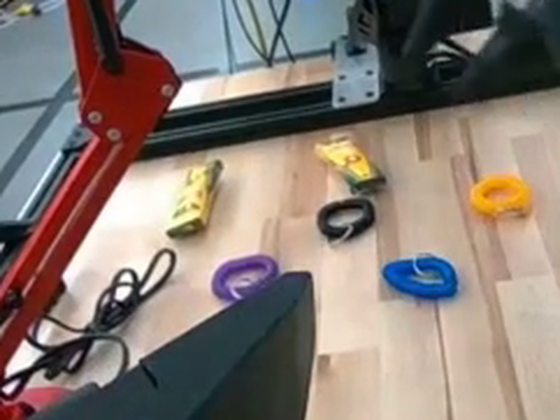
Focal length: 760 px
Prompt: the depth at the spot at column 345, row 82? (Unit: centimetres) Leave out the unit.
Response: 80.8

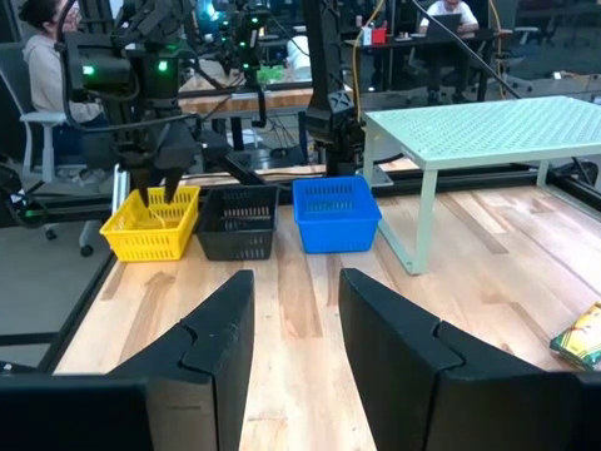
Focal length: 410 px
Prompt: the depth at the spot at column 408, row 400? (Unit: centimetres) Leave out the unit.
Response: 7.2

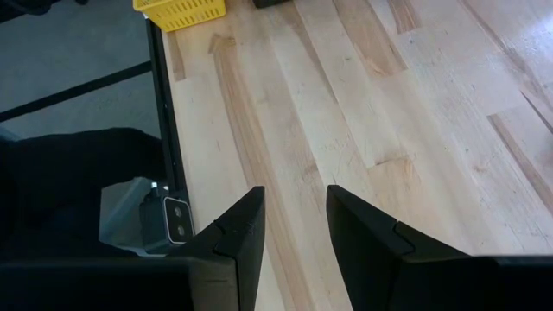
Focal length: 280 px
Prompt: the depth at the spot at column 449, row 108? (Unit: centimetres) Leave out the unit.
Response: 29.0

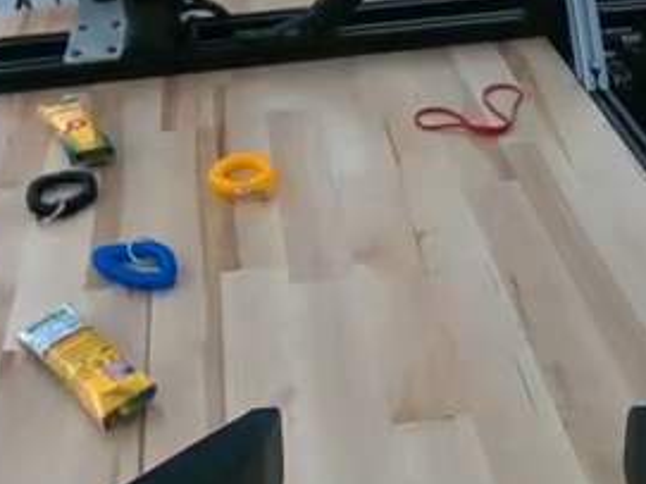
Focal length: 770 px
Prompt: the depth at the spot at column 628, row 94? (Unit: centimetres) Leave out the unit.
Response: 78.0

